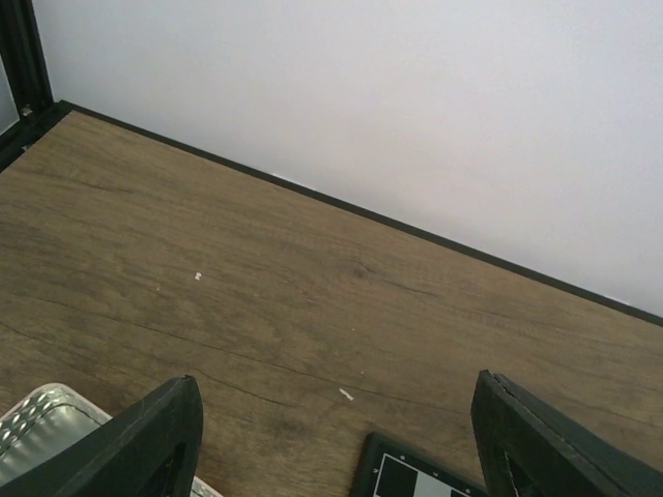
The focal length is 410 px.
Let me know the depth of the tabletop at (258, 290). About 41.3 cm.
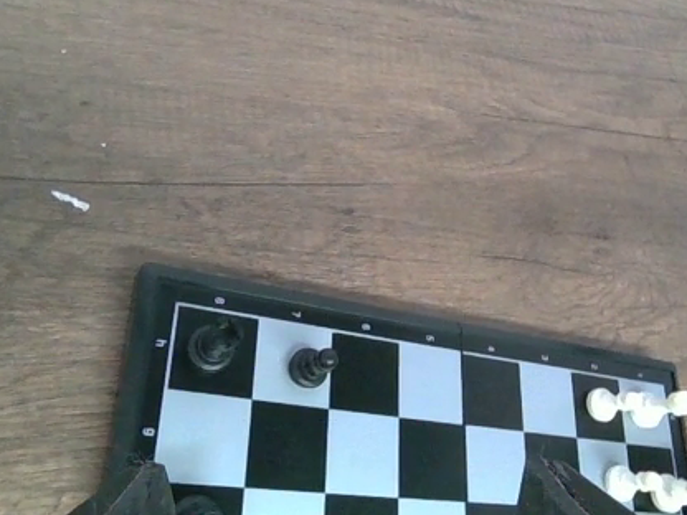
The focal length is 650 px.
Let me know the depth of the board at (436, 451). About 26.8 cm.
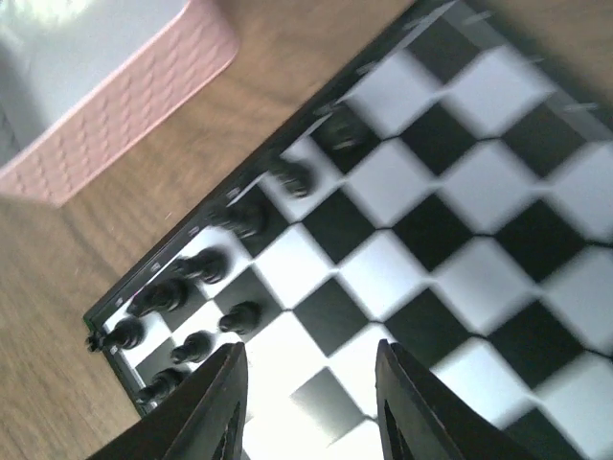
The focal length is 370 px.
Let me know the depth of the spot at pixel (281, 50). About 22.3 cm.
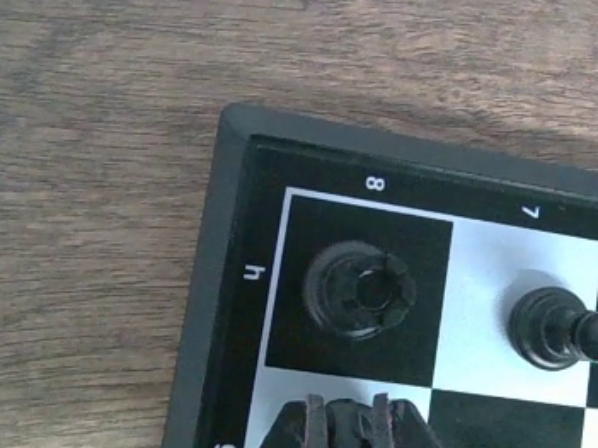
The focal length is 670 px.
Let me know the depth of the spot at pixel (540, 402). About 12.7 cm.
